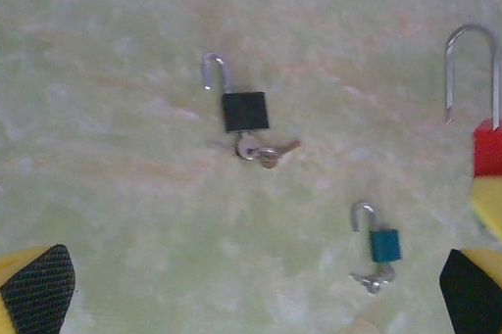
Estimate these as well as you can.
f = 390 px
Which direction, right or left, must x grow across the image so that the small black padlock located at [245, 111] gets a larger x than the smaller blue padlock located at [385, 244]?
left

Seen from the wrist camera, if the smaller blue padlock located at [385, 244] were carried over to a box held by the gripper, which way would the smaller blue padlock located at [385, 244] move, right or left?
left

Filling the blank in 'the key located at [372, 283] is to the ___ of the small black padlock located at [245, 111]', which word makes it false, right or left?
left

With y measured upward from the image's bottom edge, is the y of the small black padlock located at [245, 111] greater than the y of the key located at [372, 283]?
yes

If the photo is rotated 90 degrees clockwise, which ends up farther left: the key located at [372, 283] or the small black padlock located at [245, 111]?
the key

